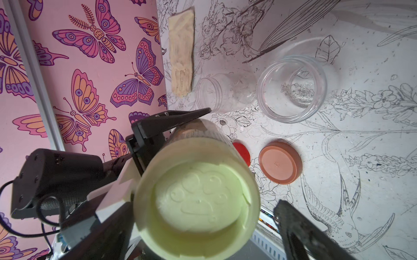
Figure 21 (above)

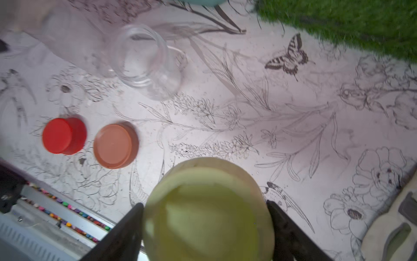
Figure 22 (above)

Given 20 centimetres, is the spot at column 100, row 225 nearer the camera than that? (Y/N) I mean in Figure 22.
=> N.
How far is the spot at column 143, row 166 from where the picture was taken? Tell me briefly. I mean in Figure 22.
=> 29.3 centimetres or so.
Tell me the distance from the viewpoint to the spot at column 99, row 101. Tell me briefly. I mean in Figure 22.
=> Roughly 31.3 centimetres from the viewpoint.
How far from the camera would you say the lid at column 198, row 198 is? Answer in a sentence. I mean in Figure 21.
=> I'd estimate 9.0 centimetres.
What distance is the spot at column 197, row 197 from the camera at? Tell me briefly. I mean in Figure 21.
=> Depth: 9.0 centimetres.
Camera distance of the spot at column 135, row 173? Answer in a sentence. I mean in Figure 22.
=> I'd say 29.3 centimetres.
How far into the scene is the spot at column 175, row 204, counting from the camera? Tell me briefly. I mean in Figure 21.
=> About 9.1 centimetres from the camera.
